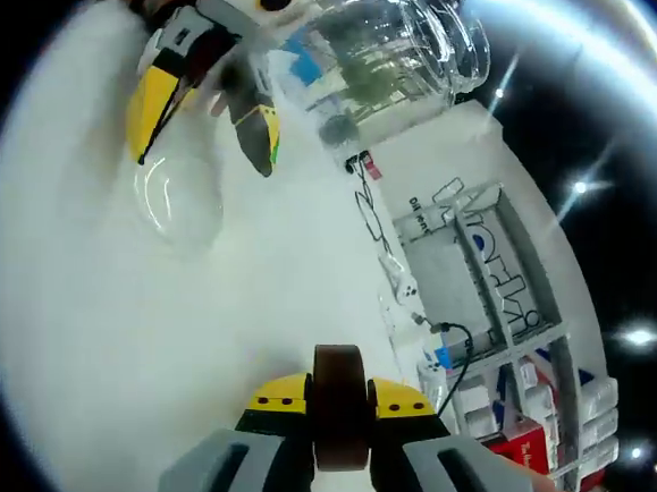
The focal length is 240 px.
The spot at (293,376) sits 10 cm from the camera.
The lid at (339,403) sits 8 cm from the camera.
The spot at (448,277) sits 97 cm from the camera.
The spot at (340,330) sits 23 cm from the camera.
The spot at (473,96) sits 260 cm from the camera.
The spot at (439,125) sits 274 cm from the camera.
